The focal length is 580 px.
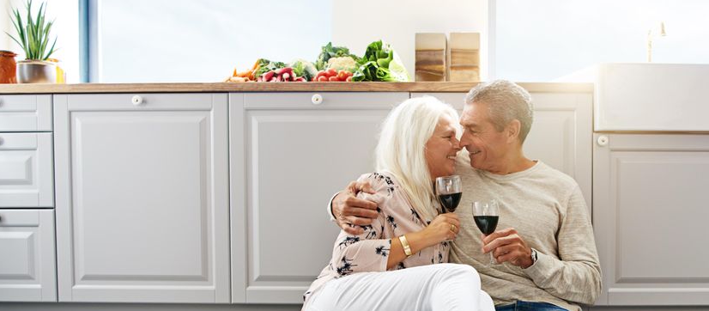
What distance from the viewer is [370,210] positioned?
1.46 m

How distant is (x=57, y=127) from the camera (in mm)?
2077

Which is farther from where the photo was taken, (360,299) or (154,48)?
(154,48)

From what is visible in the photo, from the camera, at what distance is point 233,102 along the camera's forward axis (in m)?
2.04

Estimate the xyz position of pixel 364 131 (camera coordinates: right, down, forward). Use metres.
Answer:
(0.04, -0.09, 2.02)

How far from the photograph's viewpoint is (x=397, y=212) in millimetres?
1499

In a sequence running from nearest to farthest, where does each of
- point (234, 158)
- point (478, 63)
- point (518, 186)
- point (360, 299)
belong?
point (360, 299) → point (518, 186) → point (234, 158) → point (478, 63)

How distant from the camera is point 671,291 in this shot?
199cm

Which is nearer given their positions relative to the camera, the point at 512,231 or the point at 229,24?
the point at 512,231

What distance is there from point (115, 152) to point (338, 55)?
0.94 meters

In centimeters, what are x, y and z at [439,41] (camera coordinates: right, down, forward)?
(39, -52, 263)

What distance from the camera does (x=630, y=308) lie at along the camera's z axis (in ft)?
6.68

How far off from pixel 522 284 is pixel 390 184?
18.4 inches

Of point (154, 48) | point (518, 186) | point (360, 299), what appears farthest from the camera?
point (154, 48)

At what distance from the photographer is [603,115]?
6.32 feet

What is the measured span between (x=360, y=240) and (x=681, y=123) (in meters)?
1.22

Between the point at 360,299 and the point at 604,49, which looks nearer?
the point at 360,299

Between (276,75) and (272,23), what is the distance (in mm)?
1020

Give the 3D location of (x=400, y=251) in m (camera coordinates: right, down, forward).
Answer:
(0.11, 0.24, 1.44)

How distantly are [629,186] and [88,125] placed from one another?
1916 mm

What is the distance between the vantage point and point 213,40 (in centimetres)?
309

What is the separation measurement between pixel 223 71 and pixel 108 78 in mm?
629

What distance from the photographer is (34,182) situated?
209cm
